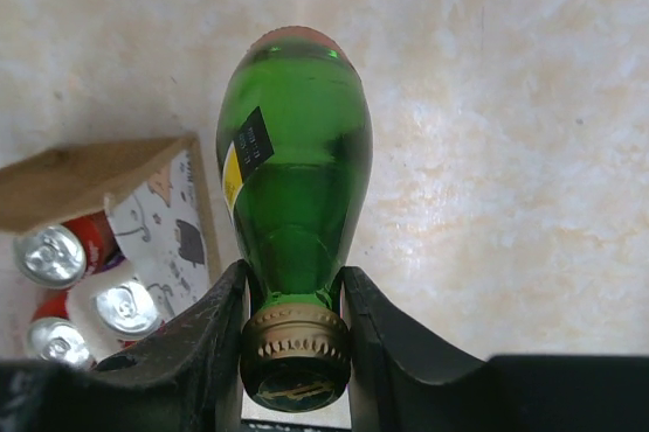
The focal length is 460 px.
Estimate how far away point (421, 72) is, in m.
0.384
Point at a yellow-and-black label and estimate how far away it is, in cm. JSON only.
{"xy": [240, 159], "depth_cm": 16.4}
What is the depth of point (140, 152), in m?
0.391
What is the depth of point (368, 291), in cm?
11.3
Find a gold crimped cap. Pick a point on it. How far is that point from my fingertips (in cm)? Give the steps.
Where the fingertips would meet: at (300, 265), depth ~ 14.9 cm
Gold crimped cap: at (291, 338), depth ~ 10.9 cm
Forward = object depth - fingertip depth = 10.9 - 14.9 = -4.0 cm
Right of the fingertips ~ -0.1 cm
Down from the fingertips ~ 1.2 cm
Distance = sqrt(forward**2 + right**2 + down**2) = sqrt((-4.0)**2 + (-0.1)**2 + 1.2**2) = 4.2 cm
